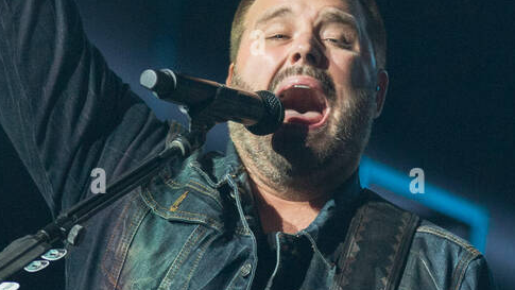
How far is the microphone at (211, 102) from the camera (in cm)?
484.8
